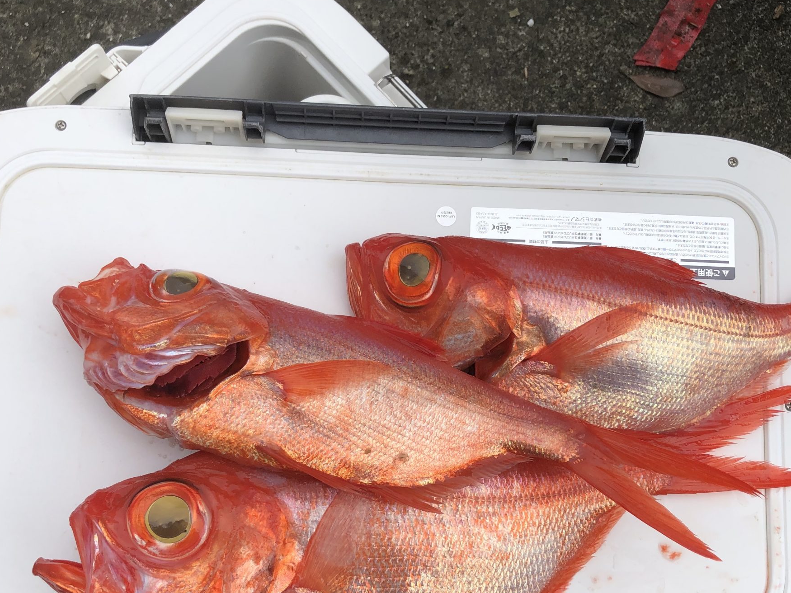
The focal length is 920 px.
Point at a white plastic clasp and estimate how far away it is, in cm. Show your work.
Pixel: (78, 77)
Edges: (27, 106), (117, 58)
Size in the image = sqrt((117 - 27)^2 + (106 - 58)^2) = 102 px
Physical size ≈ 6.7 cm
Depth = focal length * physical size / size in the image = 920 * 6.7 / 102 = 60.4 cm
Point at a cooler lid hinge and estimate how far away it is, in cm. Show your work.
Pixel: (387, 126)
Edges: (130, 112), (640, 139)
Size in the image = sqrt((640 - 130)^2 + (139 - 112)^2) = 511 px
Physical size ≈ 31.7 cm
Depth = focal length * physical size / size in the image = 920 * 31.7 / 511 = 57.1 cm
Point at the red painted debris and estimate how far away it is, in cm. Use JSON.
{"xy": [676, 27], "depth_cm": 78.1}
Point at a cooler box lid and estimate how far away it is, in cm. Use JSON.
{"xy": [289, 250], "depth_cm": 56.5}
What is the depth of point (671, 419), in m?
0.529
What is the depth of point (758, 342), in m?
0.534
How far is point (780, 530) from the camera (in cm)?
57.3
